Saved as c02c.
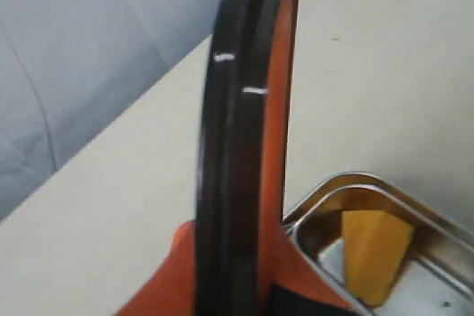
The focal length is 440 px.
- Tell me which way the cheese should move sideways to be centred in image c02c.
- left
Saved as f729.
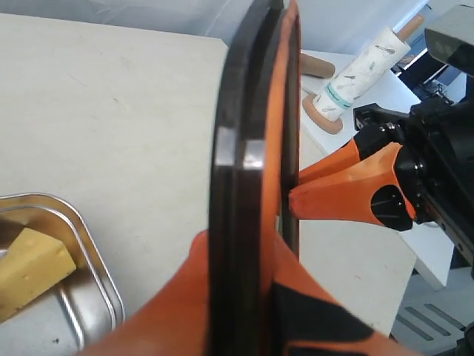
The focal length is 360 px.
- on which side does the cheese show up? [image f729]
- left
